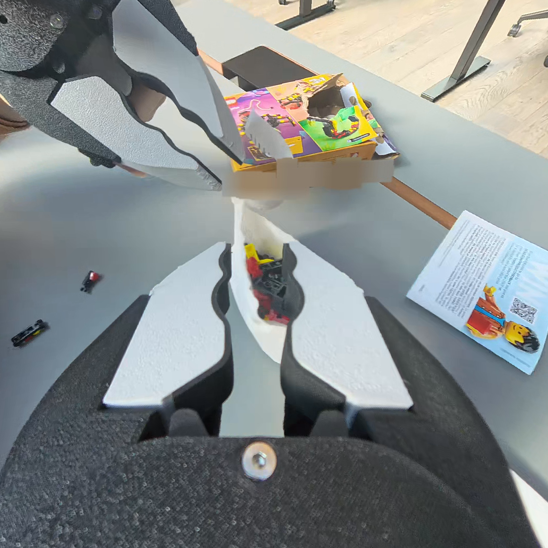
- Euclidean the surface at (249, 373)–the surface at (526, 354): 22.4 centimetres
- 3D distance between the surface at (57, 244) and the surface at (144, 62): 25.6 centimetres
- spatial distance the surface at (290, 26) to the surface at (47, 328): 260.5 centimetres
